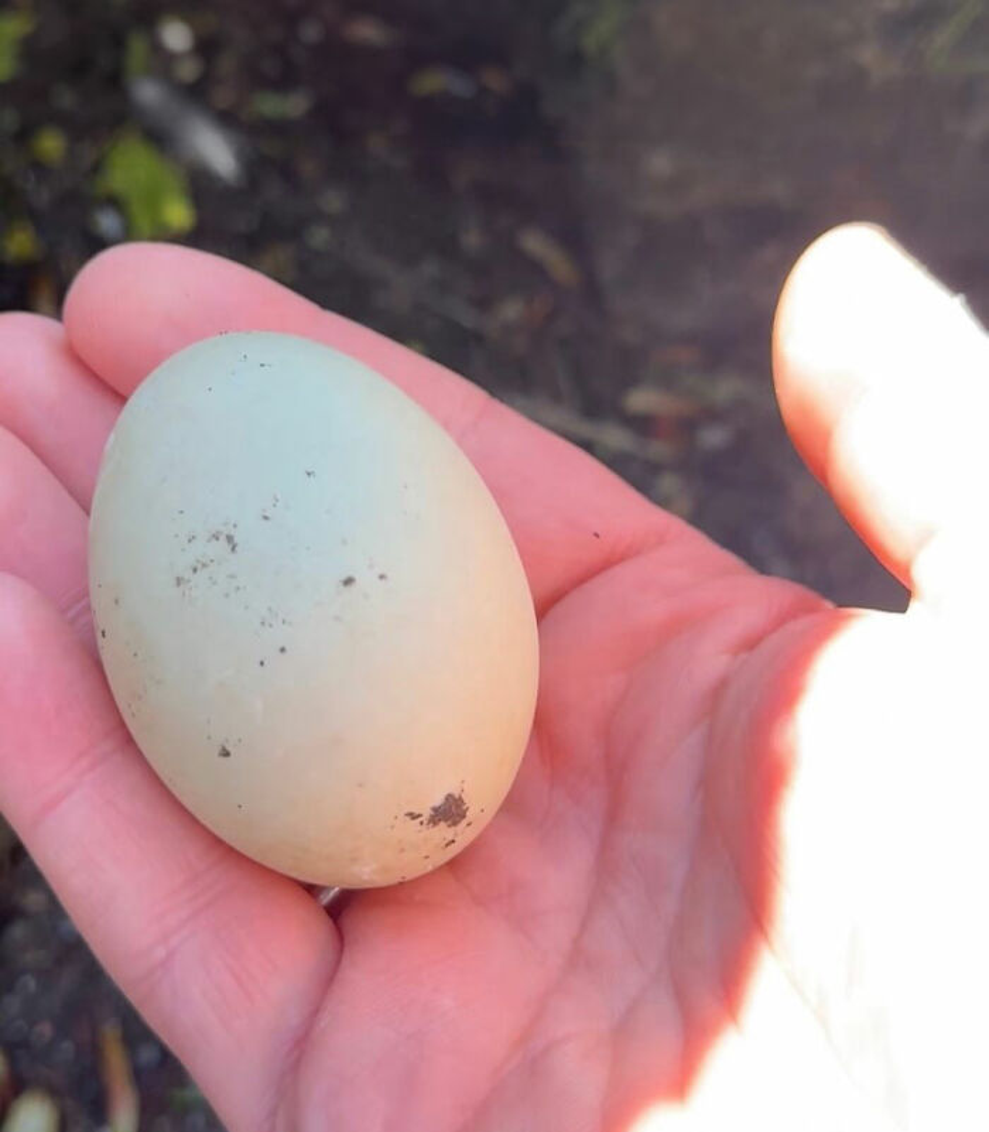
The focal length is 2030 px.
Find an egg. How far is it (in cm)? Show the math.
Pixel: (310, 612)
Edges: (199, 345), (420, 871)
Size in the image = sqrt((420 - 199)^2 + (871 - 345)^2) = 571 px
Real size: about 6.1 cm
Depth = focal length * real size / size in the image = 2030 * 6.1 / 571 = 21.7 cm
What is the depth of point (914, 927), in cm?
21.1
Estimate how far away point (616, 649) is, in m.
0.251
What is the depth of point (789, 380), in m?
0.234
